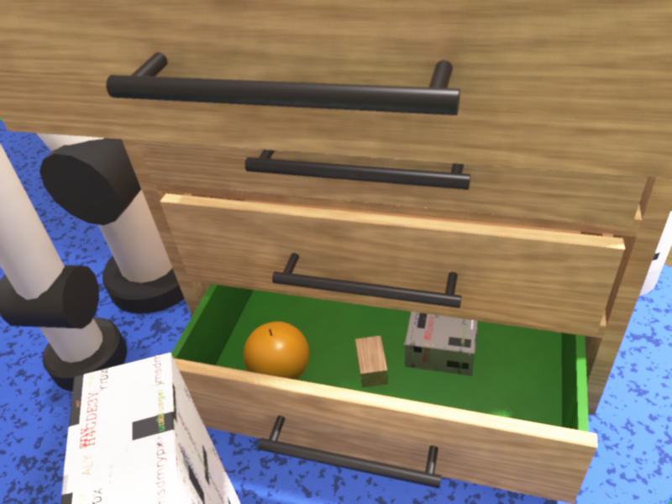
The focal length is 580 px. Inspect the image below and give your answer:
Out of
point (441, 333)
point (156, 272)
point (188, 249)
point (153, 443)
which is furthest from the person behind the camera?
point (156, 272)

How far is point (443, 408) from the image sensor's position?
49.1 cm

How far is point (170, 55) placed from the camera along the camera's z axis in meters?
0.298

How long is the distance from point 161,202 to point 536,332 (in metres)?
0.431

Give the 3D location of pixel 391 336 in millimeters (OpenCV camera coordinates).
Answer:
(65, 98, 680)

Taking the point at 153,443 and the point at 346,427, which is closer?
the point at 153,443

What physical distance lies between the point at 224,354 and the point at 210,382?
0.135 metres

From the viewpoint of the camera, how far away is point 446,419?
485 millimetres

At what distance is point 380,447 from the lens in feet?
1.789

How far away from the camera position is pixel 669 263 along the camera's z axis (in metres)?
1.002

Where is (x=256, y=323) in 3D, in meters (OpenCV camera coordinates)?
(-0.097, 0.088, 0.714)

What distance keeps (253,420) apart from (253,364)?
58 mm

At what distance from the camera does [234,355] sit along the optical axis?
681 millimetres

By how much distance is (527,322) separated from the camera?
521 mm

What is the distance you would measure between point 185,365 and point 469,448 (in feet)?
0.884

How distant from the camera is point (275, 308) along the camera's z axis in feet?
2.393

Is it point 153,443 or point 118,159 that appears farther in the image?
point 118,159
